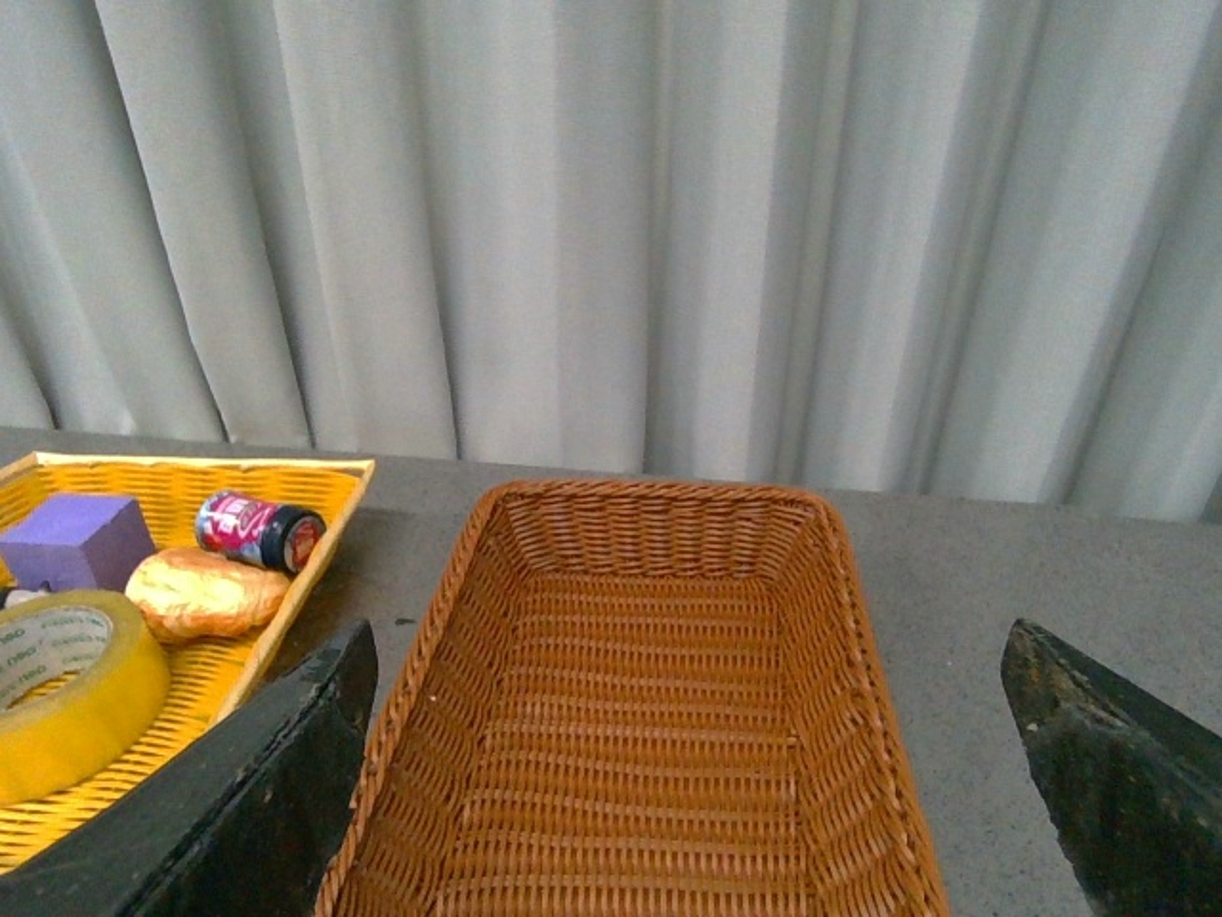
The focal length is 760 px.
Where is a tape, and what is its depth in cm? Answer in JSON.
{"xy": [67, 694], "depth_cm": 39.0}
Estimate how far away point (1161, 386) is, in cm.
60.0
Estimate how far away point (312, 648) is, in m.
0.490
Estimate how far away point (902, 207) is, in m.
0.553
